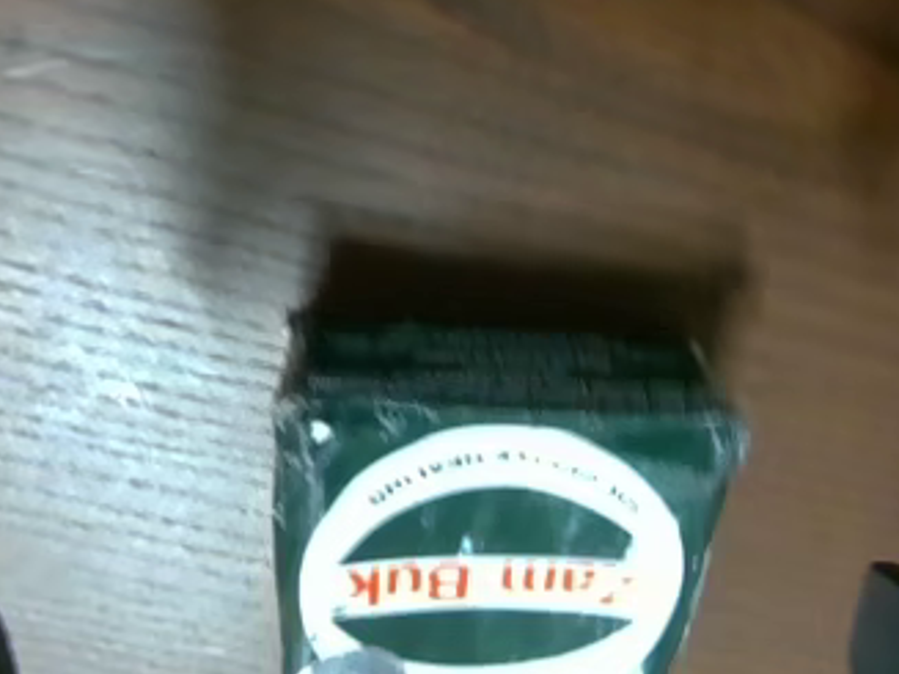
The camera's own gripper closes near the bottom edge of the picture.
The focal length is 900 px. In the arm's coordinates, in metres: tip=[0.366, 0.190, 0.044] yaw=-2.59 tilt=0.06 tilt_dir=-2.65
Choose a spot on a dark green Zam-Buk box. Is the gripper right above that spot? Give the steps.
Dark green Zam-Buk box: pixel (512, 438)
Spot straight below the gripper: (397, 518)
Offset right in the picture ~ 0.015 m
Offset up in the picture ~ 0.012 m
Picture right, in the arm's axes = (cos(yaw), sin(yaw)) = (cos(-2.59), sin(-2.59)) = (-0.852, -0.524)
Picture up, in the arm's axes = (-sin(yaw), cos(yaw)) = (0.524, -0.852)
Move = offset right * picture right + offset up * picture up = 0.015 * (-0.852, -0.524) + 0.012 * (0.524, -0.852) = (-0.006, -0.018) m
Goal = tip + move = (0.366, 0.190) + (-0.006, -0.018) = (0.360, 0.172) m
Length of the move = sqrt((-0.006)**2 + (-0.018)**2) = 0.019 m
Lined up (within 0.02 m)? 0.019 < 0.02, so yes
